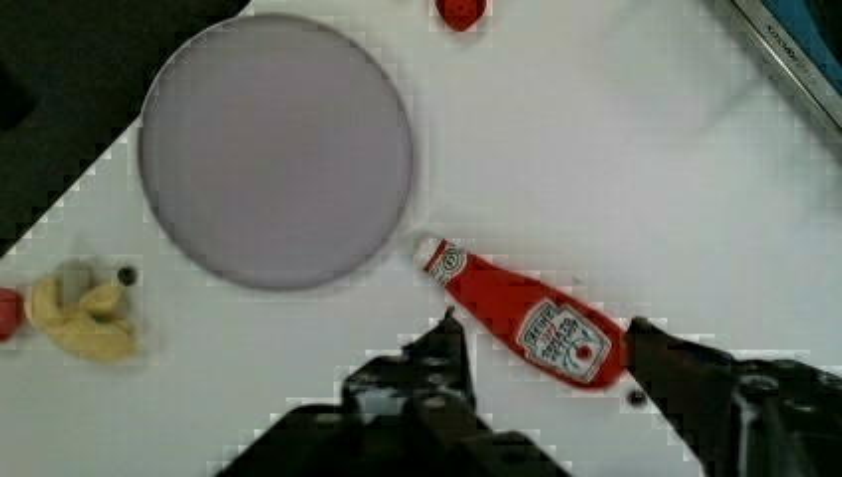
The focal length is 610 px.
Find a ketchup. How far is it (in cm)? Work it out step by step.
Position in the image: (521, 315)
Edge pixels: (504, 343), (537, 280)
Size in pixels = √((537 - 504)² + (343 - 280)²) = 71 px
Physical size ≈ 6.2 cm
Depth = focal length × physical size / size in pixels = 610 × 6.2 / 71 = 53.3 cm
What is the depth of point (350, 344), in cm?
56.3
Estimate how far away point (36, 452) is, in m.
0.55
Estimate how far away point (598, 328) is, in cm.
52.7
